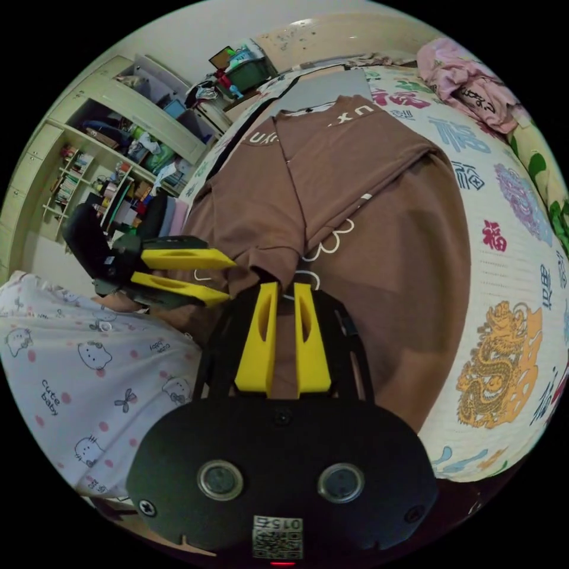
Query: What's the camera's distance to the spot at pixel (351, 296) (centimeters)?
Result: Depth: 20.4 centimeters.
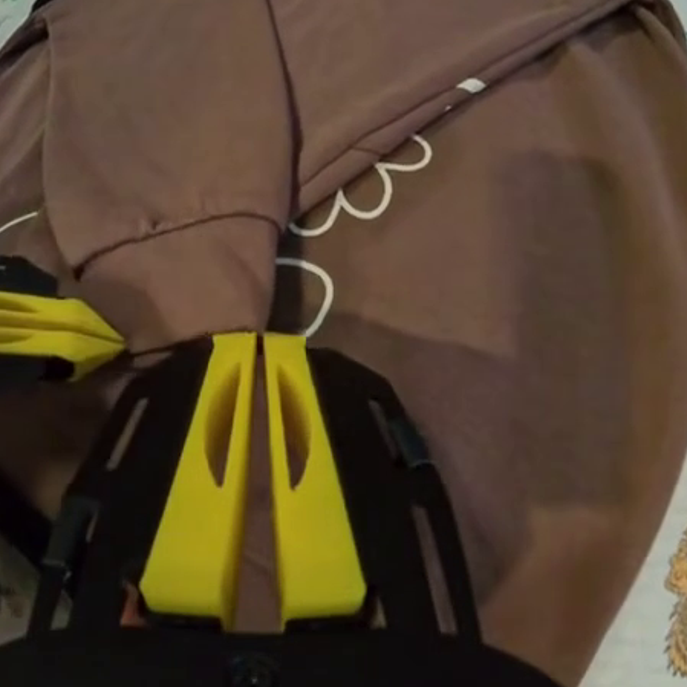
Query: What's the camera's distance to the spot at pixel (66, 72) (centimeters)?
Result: Depth: 30.7 centimeters.
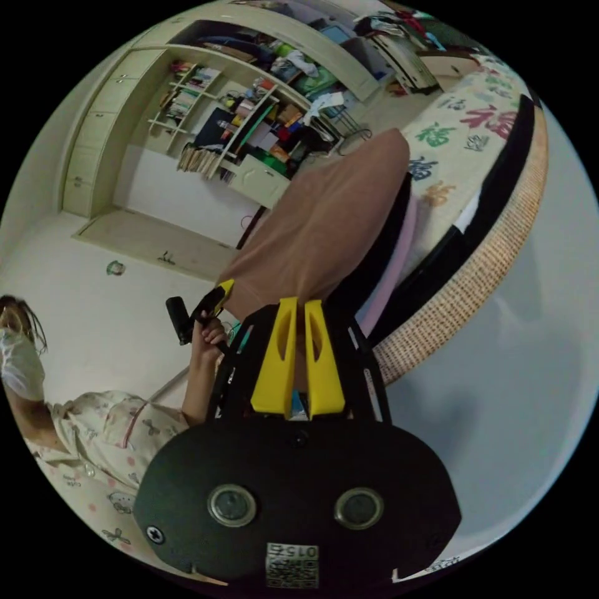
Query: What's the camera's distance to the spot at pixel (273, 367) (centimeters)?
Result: Depth: 7.4 centimeters.
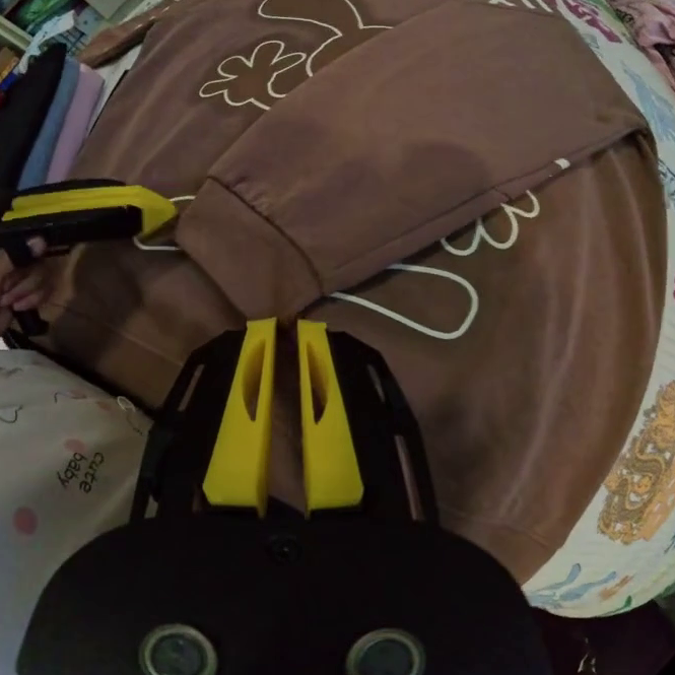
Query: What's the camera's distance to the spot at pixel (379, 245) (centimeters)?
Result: Depth: 18.9 centimeters.
